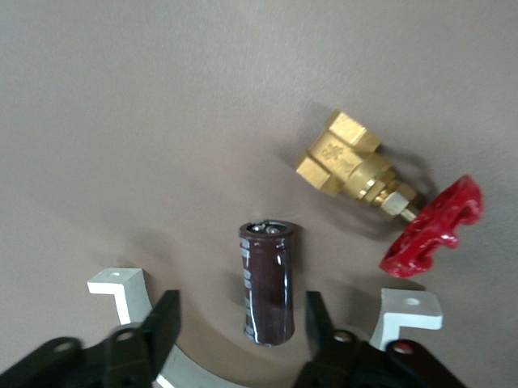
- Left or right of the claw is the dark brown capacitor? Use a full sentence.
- To line up with the dark brown capacitor, the gripper must shift right.
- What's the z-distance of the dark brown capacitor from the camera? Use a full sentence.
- Along the camera's viewing axis, the dark brown capacitor is 15.8 cm out.
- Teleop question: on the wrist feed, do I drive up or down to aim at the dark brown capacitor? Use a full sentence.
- In the wrist camera image, pointing straight at the dark brown capacitor requires the gripper to move up.
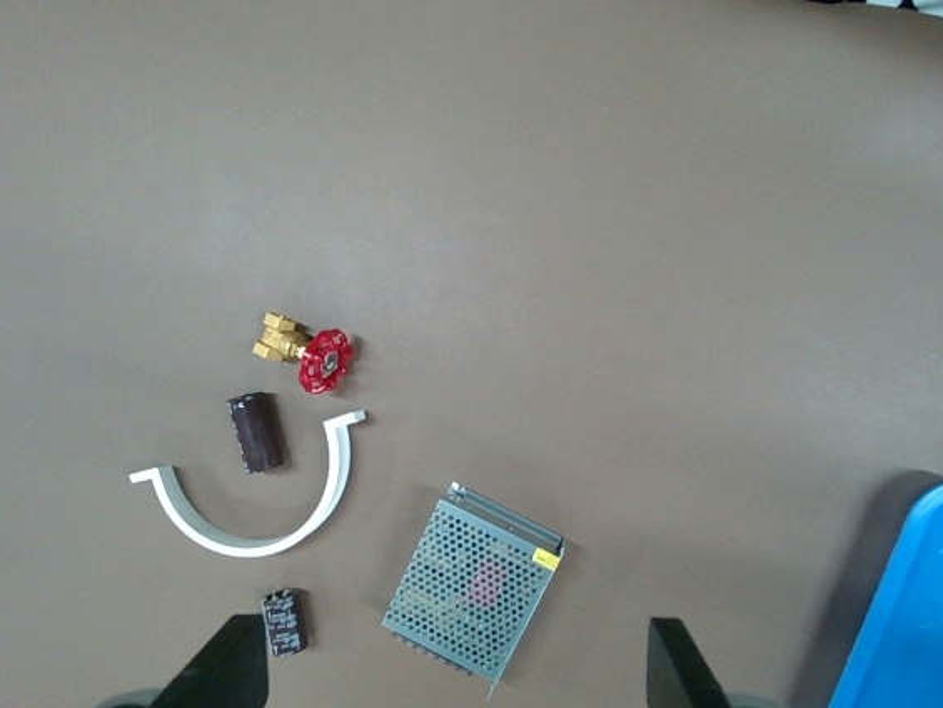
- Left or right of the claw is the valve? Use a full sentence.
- To line up with the valve, the gripper must shift left.
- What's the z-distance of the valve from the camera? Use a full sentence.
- Along the camera's viewing axis, the valve is 47.0 cm out.
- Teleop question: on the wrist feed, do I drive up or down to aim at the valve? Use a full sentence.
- In the wrist camera image, pointing straight at the valve requires the gripper to move up.
